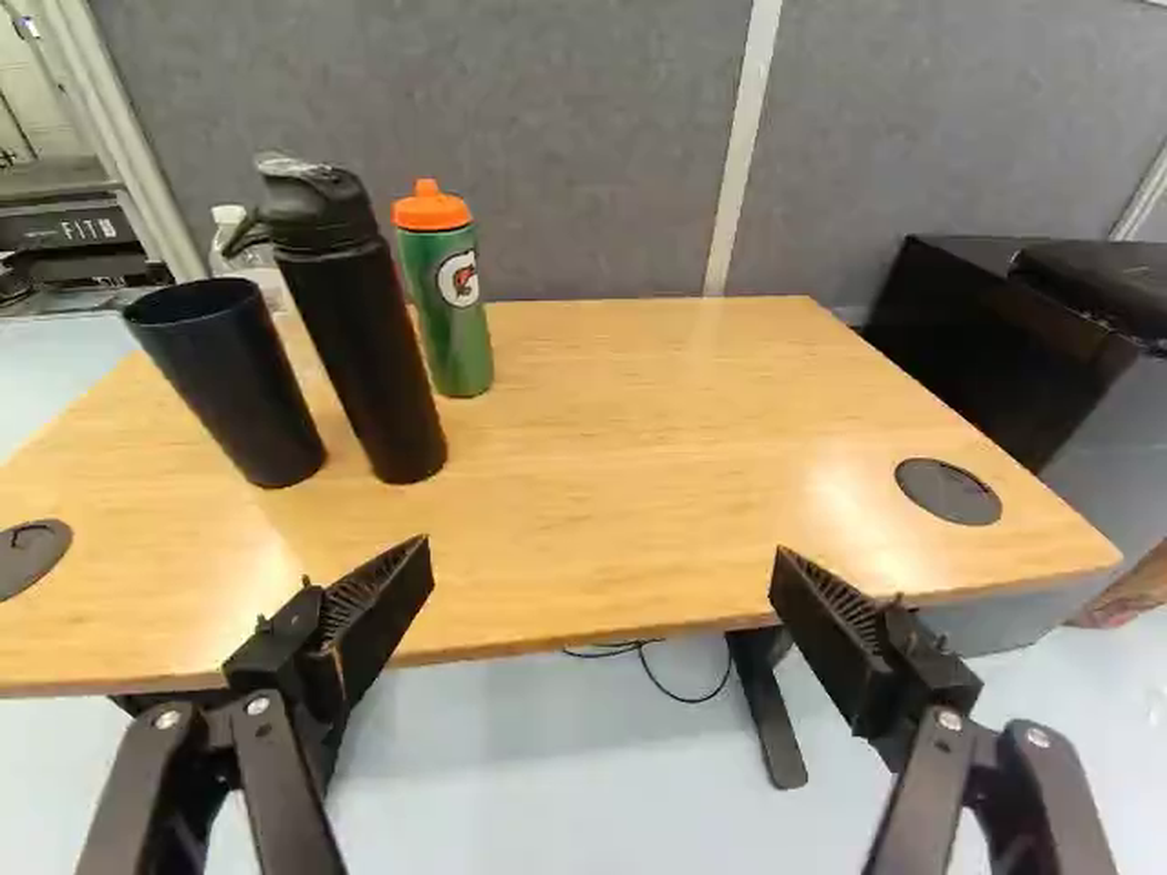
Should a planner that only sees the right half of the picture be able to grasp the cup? No
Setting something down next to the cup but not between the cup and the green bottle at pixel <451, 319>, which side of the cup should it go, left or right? Left
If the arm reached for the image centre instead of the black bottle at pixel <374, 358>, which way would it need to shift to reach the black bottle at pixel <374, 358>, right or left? Left
